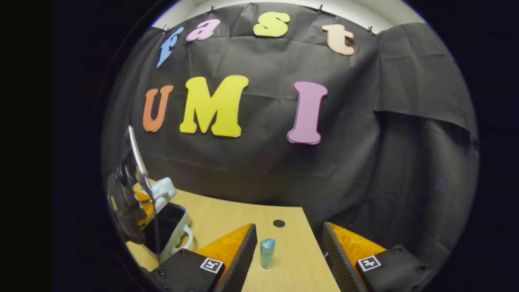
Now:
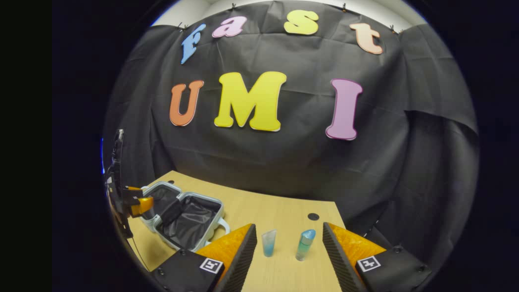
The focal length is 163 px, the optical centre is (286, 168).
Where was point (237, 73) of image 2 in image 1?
[202, 78]
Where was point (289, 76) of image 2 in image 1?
[251, 79]
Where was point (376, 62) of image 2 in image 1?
[346, 63]
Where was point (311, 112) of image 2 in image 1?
[272, 116]
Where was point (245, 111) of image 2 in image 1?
[207, 116]
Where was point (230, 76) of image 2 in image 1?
[196, 81]
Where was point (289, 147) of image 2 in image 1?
[251, 153]
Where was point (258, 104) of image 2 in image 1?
[219, 109]
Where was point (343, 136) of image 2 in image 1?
[305, 140]
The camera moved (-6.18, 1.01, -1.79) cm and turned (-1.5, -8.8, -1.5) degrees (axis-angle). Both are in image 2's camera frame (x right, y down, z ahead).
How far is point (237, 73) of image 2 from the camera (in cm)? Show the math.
In image 1: (202, 78)
Lens distortion: too large to triangulate
Estimated depth ≈ 70.1 cm
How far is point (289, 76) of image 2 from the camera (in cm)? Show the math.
In image 1: (251, 79)
Lens distortion: too large to triangulate
Estimated depth ≈ 69.3 cm
